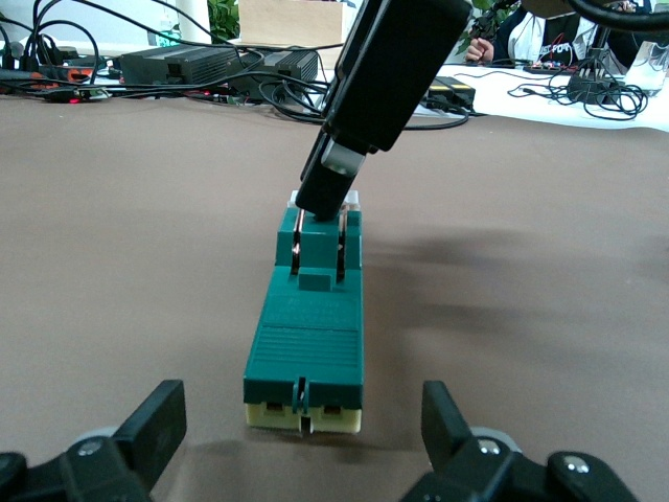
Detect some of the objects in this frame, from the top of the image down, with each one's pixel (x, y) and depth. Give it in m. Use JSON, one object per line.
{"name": "black electronic box", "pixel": [177, 64], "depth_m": 0.640}
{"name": "black electronic box", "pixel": [300, 65], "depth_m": 0.640}
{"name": "black power adapter", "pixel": [451, 90], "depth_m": 0.667}

